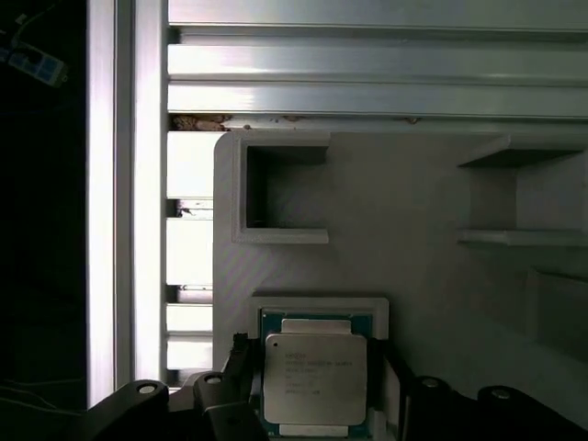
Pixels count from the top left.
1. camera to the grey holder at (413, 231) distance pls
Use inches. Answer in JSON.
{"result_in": 6.4}
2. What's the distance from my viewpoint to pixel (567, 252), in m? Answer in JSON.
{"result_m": 0.163}
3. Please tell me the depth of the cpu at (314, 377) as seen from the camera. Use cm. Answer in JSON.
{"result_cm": 14.7}
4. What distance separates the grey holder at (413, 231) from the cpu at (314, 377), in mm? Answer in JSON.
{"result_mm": 76}
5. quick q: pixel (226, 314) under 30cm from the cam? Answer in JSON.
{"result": true}
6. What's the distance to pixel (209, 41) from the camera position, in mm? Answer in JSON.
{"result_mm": 169}
